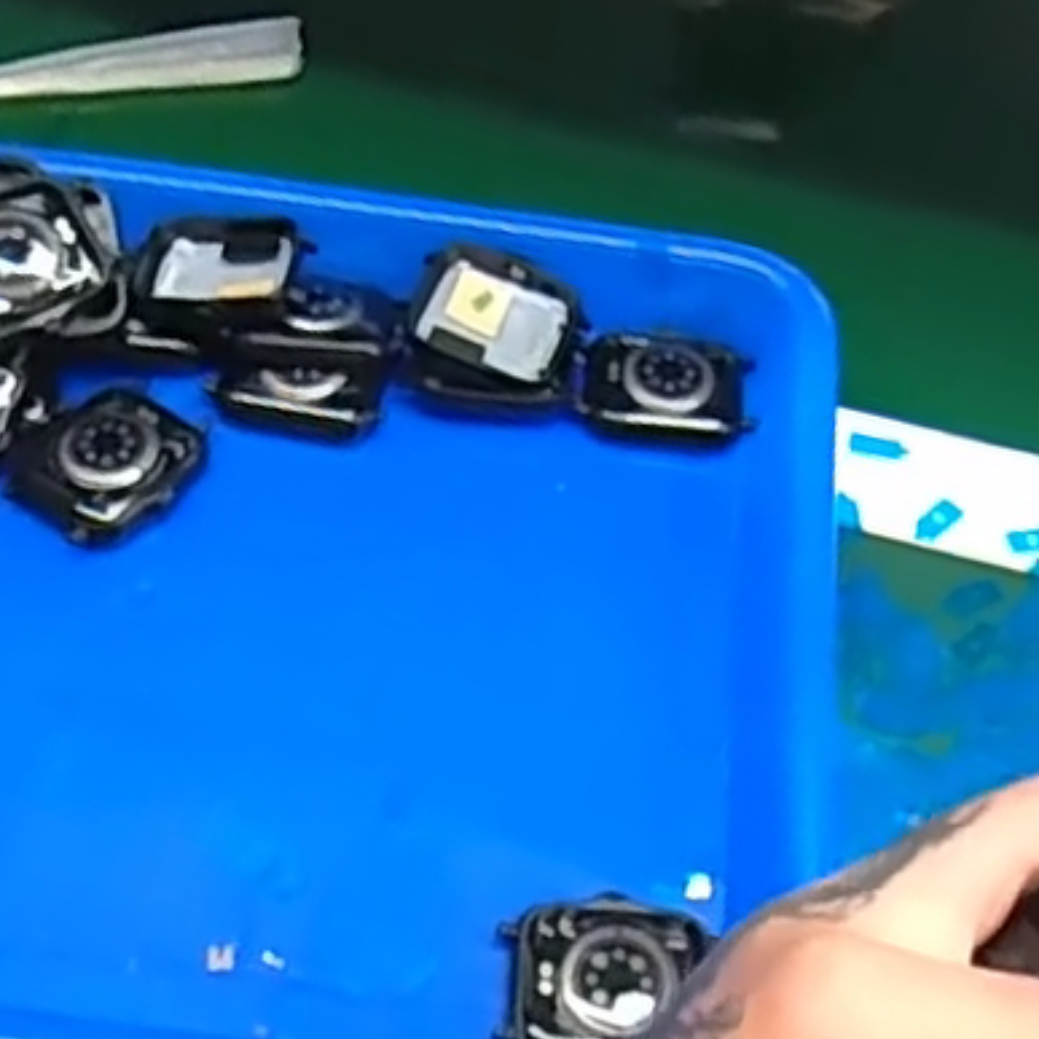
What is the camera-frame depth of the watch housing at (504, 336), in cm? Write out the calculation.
Edge pixels: (406, 326), (582, 326)
Actual size across the line of sight ≈ 4.9 cm
Size in pixels = 582 - 406 = 176 px
Focal length ≈ 1580 px
Depth = focal length · actual size / size in pixels = 1580 · 4.9 / 176 = 44.0 cm
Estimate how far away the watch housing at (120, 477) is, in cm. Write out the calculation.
Edge pixels: (153, 399), (55, 528)
Actual size across the line of sight ≈ 4.2 cm
Size in pixels = √((153 - 55)² + (528 - 399)²) = 162 px
Depth = focal length · actual size / size in pixels = 1580 · 4.2 / 162 = 41.0 cm
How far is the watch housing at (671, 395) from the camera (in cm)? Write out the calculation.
Edge pixels: (577, 379), (744, 395)
Actual size across the line of sight ≈ 4.7 cm
Size in pixels = √((744 - 577)² + (395 - 379)²) = 168 px
Depth = focal length · actual size / size in pixels = 1580 · 4.7 / 168 = 44.2 cm
